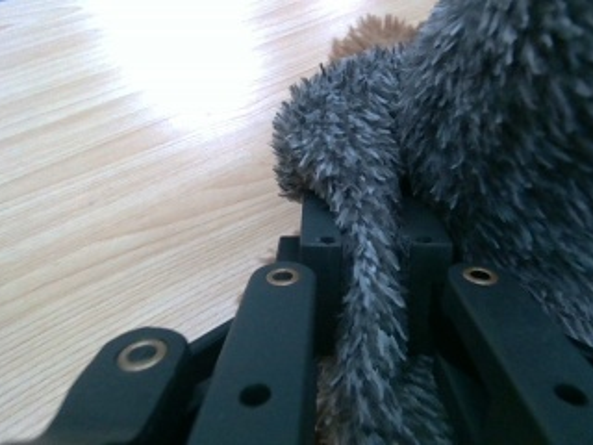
| extra depth of the grey fleece cloth at (358, 243) over the surface at (191, 377) | 2.2 centimetres |
| the grey fleece cloth at (358, 243) to the surface at (466, 101) dist | 3.8 centimetres |
| distance camera to the surface at (165, 230) | 21.4 centimetres |
| depth reading for the surface at (234, 286) | 19.4 centimetres |
| the surface at (184, 204) depth (from camera) | 22.2 centimetres |
| measured depth of the surface at (104, 58) | 29.9 centimetres |
